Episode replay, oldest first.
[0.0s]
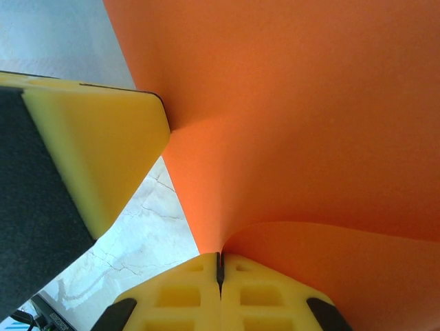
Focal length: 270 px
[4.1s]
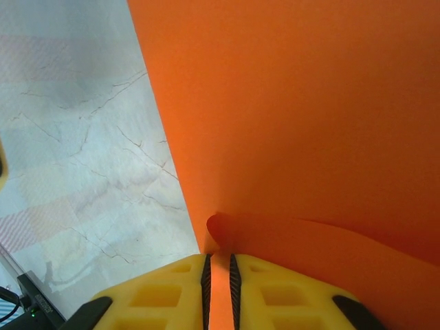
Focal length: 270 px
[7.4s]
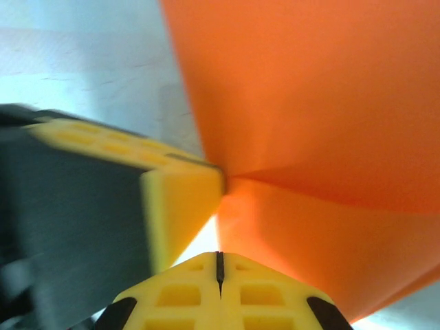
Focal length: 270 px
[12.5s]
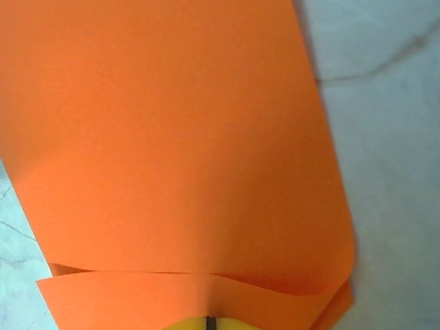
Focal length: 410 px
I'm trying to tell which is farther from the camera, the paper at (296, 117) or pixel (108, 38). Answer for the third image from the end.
Pixel (108, 38).
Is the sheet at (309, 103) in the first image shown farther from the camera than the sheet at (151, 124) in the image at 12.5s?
Nope.
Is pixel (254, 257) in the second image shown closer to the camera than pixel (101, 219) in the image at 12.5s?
Yep.
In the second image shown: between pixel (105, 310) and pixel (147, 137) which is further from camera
Pixel (147, 137).
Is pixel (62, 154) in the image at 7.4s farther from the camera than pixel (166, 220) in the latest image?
Nope.
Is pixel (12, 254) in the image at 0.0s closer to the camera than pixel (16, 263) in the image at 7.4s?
Yep.
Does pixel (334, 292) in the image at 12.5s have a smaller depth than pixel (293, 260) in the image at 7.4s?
Yep.
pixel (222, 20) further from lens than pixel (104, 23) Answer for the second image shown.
Nope.
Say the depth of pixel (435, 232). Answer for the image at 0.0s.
5.5 centimeters.
